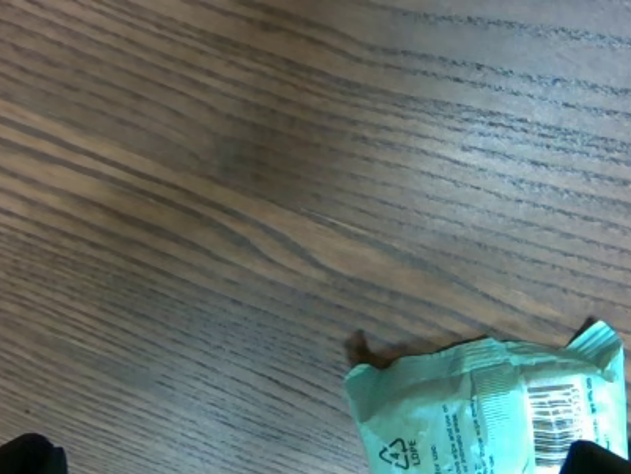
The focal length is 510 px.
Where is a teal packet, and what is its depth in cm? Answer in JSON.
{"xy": [474, 414], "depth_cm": 14.6}
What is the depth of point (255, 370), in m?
0.17
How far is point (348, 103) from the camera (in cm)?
14.6
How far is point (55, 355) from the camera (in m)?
0.18
